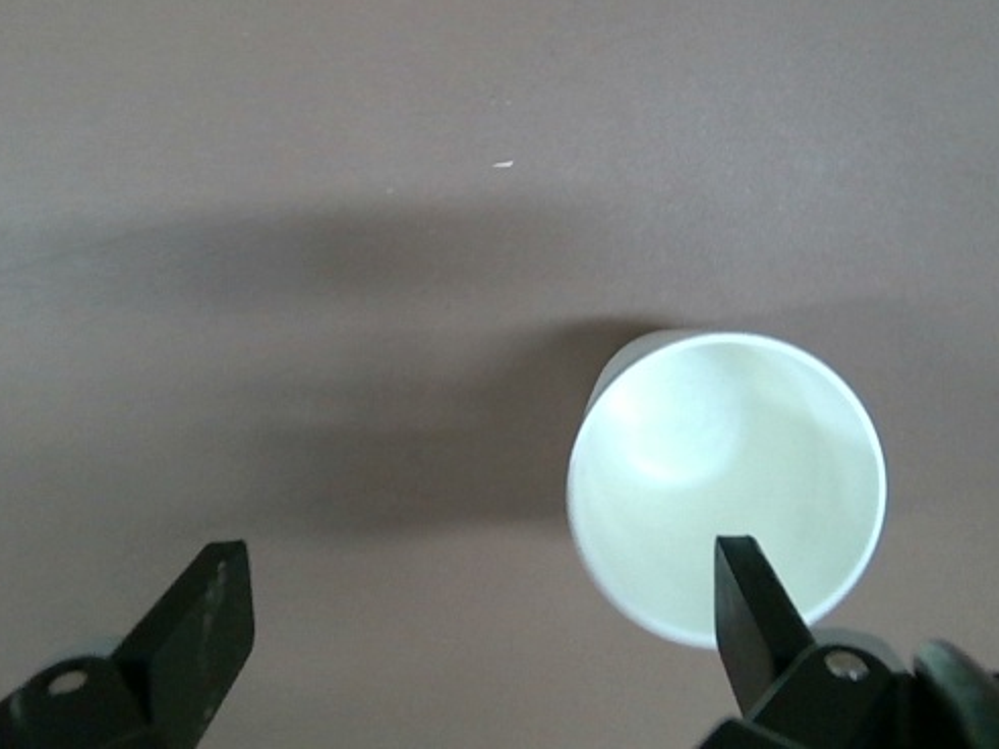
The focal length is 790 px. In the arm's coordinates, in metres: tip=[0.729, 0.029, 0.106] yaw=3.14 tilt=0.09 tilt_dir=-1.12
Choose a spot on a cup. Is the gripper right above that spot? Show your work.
Cup: at (727, 483)
Spot straight below the gripper: (511, 423)
Offset right in the picture ≈ 0.072 m
Offset up in the picture ≈ -0.018 m
Picture right, in the arm's axes = (cos(yaw), sin(yaw)) = (cos(3.14), sin(3.14)) = (-1.000, 0.002)
Picture up, in the arm's axes = (-sin(yaw), cos(yaw)) = (-0.002, -1.000)
Move = offset right × picture right + offset up × picture up = 0.072 × (-1.000, 0.002) + (-0.018) × (-0.002, -1.000) = (-0.072, 0.018) m
Goal = tip + move = (0.729, 0.029) + (-0.072, 0.018) = (0.657, 0.047) m
Length of the move = √((-0.072)² + 0.018²) = 0.074 m
Lined up (within 0.02 m)? 0.074 ≥ 0.02, so no
